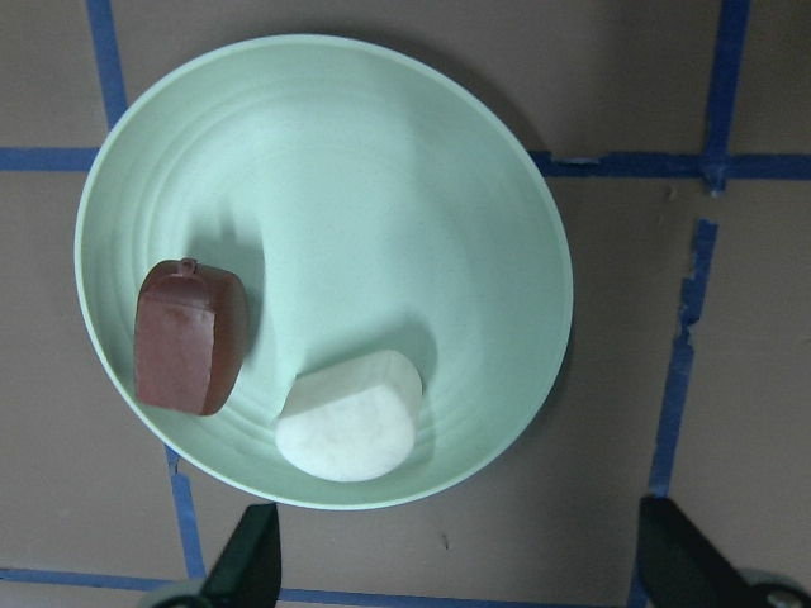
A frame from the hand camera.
[INFO] gripper advance to level with the white bun at pixel [349, 414]: 73 mm
[INFO] the brown bun at pixel [190, 336] alignment move from the gripper's centerline: left 95 mm, then up 39 mm
[INFO] sideways offset of the white bun at pixel [349, 414] from fingertips: left 37 mm
[INFO] fingertips to the brown bun at pixel [190, 336] along approach axis: 66 mm
[INFO] gripper-frame vertical shift to the white bun at pixel [349, 414]: up 6 mm
